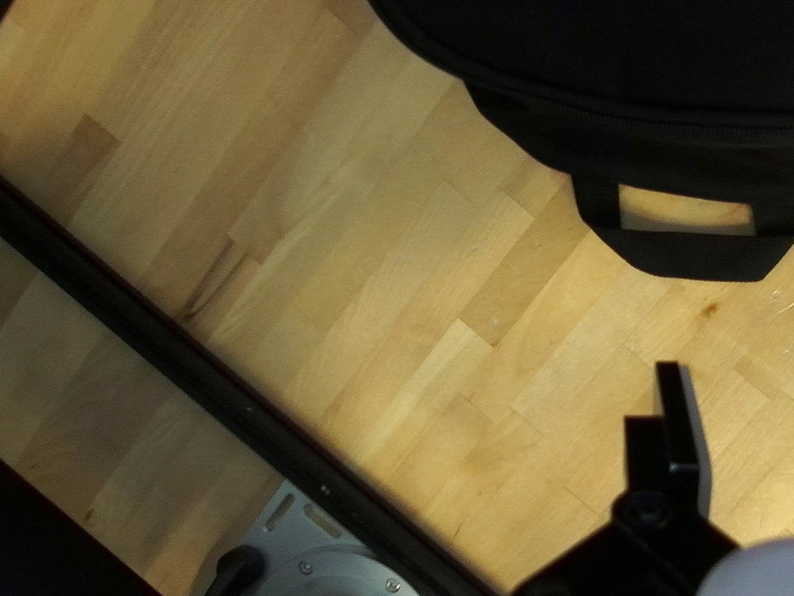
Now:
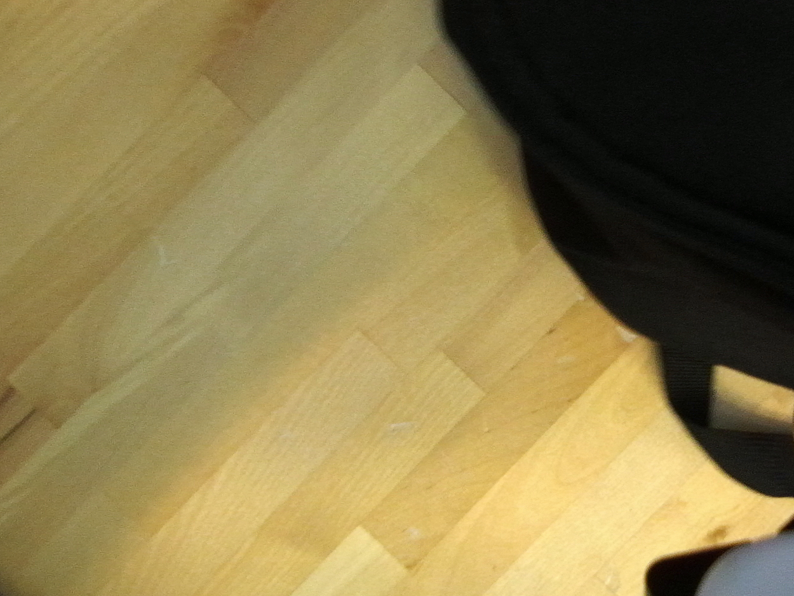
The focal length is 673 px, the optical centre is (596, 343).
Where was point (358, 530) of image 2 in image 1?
[457, 321]
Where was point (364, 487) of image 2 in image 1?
[459, 291]
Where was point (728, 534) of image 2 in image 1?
[717, 310]
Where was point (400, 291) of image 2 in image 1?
[470, 149]
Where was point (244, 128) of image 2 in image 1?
[355, 43]
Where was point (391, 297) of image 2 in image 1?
[464, 154]
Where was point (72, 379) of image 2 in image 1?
[266, 231]
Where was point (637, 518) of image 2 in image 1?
[650, 301]
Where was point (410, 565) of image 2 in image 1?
[494, 343]
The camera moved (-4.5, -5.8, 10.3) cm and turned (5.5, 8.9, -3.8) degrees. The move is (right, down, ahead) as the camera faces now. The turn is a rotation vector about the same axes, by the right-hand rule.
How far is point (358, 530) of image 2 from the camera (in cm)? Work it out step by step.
Same point in image 1: (457, 321)
Lens distortion: small
Corrected for the turn = (457, 321) rotated by (-5.5, -8.9, 3.8) degrees = (343, 373)
Parallax in y = 373 - 530 = -157 px
Pixels from centre = 373 - 343 = 30 px
Depth = (focal length * move down - pixels from centre * move ahead) / parallax = (673 * (-5.8) - 30 * 10.3) / (-157) = (-3903.4 - 309) / (-157) = -4212.4 / (-157) = 26.8 cm
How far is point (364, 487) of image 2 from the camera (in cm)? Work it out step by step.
Same point in image 1: (459, 291)
Lens distortion: small
Corrected for the turn = (459, 291) rotated by (-5.5, -8.9, 3.8) degrees = (348, 342)
Parallax in y = 342 - 487 = -145 px
Pixels from centre = 342 - 343 = -1 px
Depth = (focal length * move down - pixels from centre * move ahead) / parallax = (673 * (-5.8) - (-1) * 10.3) / (-145) = (-3903.4 - (-10.3)) / (-145) = -3893.1 / (-145) = 26.8 cm
